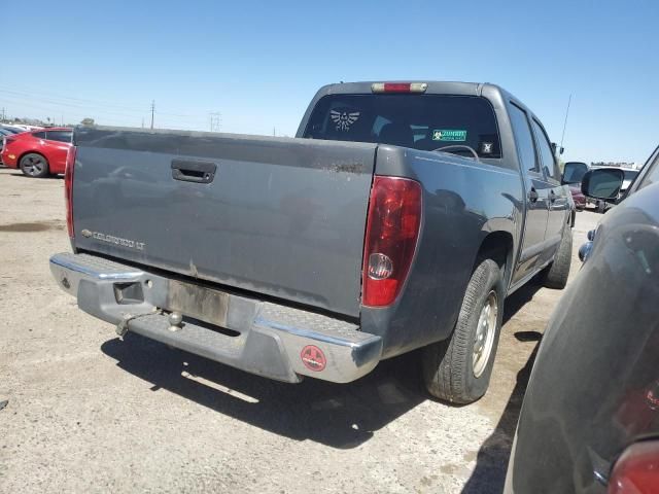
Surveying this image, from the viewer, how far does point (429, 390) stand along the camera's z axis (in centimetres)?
327

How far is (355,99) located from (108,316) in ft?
8.70

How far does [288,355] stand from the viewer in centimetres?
234

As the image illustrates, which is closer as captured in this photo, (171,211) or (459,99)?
(171,211)

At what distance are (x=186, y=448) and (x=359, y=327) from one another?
43.2 inches

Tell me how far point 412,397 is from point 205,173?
190 centimetres

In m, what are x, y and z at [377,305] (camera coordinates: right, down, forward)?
(0.20, 0.25, 2.29)

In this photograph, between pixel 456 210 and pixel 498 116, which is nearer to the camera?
pixel 456 210

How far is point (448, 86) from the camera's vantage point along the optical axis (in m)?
4.04

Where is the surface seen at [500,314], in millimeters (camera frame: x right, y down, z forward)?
(1155, 454, 3625)

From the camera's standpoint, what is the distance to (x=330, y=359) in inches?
88.4

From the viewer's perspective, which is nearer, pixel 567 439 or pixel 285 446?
pixel 567 439

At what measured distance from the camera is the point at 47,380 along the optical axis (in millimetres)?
3246

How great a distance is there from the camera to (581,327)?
123 centimetres

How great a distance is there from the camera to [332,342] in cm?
223

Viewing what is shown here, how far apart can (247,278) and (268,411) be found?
94cm

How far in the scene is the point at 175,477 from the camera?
7.93ft

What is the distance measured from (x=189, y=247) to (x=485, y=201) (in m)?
1.61

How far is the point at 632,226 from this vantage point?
1.22 m

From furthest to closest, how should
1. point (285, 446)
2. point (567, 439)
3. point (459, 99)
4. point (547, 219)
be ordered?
point (547, 219)
point (459, 99)
point (285, 446)
point (567, 439)

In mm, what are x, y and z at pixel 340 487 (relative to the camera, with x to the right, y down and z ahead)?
(49, 1086, 2432)

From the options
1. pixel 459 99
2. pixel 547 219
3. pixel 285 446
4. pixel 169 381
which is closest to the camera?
pixel 285 446

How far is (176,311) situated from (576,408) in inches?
87.4
